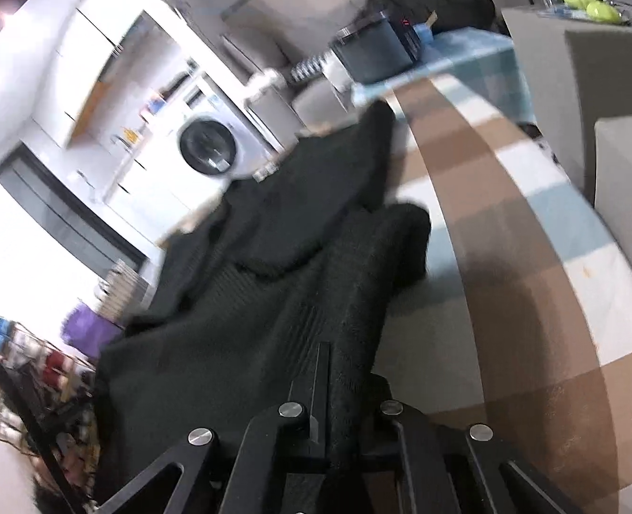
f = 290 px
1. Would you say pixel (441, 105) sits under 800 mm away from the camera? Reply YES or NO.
YES
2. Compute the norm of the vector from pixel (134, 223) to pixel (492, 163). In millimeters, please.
3913 mm
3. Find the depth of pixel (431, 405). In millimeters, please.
141 mm
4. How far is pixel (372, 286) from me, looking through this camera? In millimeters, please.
129 mm
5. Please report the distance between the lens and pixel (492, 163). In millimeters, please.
224 mm
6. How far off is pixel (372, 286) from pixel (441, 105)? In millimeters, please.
354 mm
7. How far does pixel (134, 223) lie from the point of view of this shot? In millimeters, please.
3209 mm
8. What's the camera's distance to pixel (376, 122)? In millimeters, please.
348 mm
